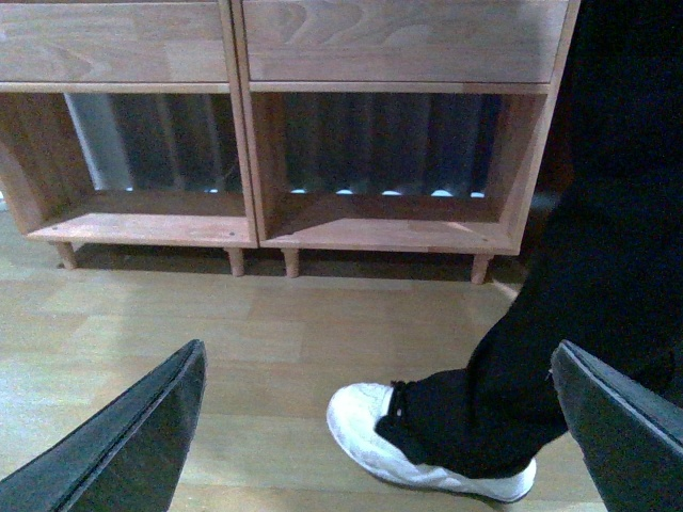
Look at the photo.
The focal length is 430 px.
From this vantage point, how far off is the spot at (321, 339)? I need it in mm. The camera is 897 millimetres from the spot at (321, 339).
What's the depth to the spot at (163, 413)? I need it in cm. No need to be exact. Estimated at 8 centimetres.
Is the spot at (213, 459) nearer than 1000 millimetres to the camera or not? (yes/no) yes
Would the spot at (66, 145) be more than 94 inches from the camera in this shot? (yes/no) no
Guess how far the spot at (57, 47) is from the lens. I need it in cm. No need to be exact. About 79 centimetres from the camera.
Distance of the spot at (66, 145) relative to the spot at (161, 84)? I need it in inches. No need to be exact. Best guess: 19 inches.
